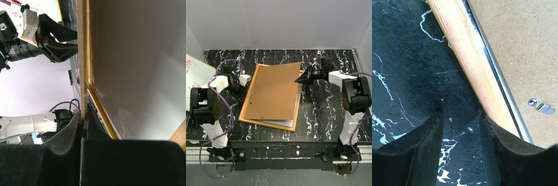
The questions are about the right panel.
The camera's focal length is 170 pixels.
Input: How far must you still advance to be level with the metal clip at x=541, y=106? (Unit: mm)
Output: 16 millimeters
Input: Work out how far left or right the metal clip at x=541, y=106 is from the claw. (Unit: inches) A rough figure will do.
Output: right by 3 inches
